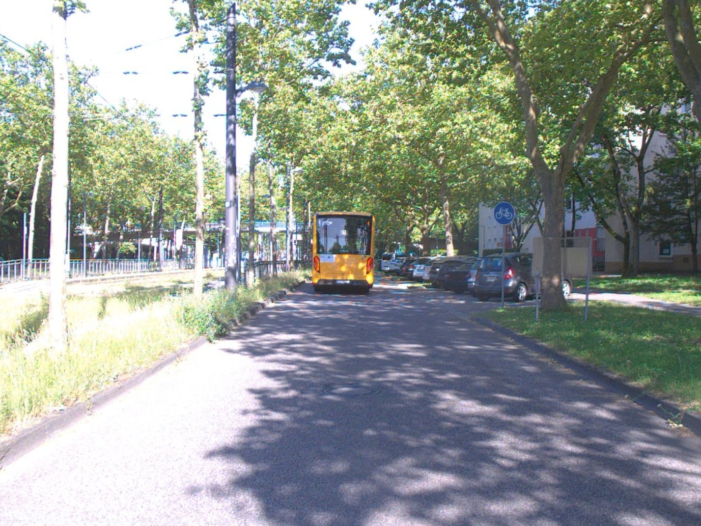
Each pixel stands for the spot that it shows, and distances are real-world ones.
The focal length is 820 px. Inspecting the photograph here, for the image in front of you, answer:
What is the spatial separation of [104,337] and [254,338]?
183 inches

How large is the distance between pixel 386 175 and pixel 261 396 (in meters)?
46.3

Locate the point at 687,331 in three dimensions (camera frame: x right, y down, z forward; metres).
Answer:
(5.68, 1.11, 13.76)

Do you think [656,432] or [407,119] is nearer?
[656,432]

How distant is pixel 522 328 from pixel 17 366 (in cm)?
986

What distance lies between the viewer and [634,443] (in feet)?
22.1

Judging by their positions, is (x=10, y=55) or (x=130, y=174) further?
(x=130, y=174)

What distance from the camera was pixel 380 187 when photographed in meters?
53.4

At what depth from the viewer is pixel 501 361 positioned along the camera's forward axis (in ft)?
38.6

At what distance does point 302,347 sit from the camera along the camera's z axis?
530 inches

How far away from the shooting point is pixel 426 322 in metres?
18.5

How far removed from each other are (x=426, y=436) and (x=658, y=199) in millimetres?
46875

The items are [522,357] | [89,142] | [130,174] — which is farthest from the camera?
[130,174]

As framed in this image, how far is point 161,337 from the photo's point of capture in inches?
473

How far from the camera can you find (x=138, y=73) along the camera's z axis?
2401 centimetres

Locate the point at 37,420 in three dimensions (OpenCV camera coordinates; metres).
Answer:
(-2.53, 1.22, 6.73)

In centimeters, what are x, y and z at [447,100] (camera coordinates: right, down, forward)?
(456, -728, 3832)

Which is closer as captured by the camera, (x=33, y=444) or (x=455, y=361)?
(x=33, y=444)

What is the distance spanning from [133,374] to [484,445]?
4.54m

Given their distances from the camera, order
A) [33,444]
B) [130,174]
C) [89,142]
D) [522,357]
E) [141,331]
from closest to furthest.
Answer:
[33,444] → [141,331] → [522,357] → [89,142] → [130,174]

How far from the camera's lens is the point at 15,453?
6088mm

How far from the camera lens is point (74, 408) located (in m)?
7.48

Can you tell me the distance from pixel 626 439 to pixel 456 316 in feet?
43.7
